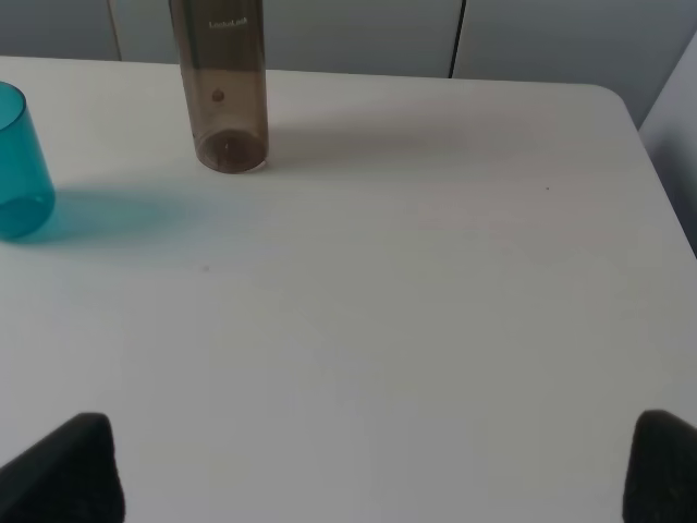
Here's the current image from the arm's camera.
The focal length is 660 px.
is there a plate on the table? no, there isn't
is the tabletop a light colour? yes, it's whitish
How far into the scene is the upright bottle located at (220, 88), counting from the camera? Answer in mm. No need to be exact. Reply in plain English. 438mm, roughly.
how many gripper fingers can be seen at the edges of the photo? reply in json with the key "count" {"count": 2}
